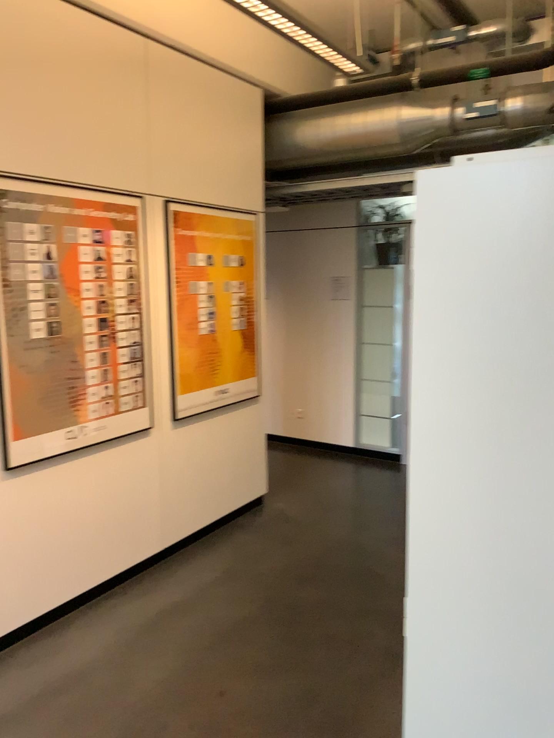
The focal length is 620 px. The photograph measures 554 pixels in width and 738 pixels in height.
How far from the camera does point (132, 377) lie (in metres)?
3.41

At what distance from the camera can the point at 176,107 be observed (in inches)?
140

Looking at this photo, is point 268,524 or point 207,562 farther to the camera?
point 268,524

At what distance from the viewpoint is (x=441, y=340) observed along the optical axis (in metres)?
1.20

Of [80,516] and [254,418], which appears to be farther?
[254,418]

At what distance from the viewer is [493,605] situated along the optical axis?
120cm

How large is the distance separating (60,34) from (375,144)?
2.15m

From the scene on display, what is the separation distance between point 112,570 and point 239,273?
2.06m

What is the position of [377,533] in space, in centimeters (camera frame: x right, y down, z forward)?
(67, 114, 406)

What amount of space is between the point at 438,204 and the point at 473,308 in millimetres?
210

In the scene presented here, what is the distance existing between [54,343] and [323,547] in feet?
6.79

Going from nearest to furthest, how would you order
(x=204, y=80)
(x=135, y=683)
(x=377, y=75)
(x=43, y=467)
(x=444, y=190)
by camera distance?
(x=444, y=190), (x=135, y=683), (x=43, y=467), (x=204, y=80), (x=377, y=75)

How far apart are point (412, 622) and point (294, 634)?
1.79 metres

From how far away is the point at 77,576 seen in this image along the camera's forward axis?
3.16 meters

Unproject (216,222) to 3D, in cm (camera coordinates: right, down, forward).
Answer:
(-38, -89, 395)

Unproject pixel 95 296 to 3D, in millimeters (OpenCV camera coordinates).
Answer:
(-918, -325, 3127)

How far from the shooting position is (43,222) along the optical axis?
2832mm

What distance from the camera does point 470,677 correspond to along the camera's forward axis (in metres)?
1.25

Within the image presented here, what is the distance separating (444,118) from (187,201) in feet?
5.61

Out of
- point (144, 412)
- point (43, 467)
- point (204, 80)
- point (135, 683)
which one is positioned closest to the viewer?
point (135, 683)

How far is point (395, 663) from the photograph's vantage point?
2.69 metres

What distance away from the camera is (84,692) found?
8.27 ft

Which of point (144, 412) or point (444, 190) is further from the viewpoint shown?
point (144, 412)
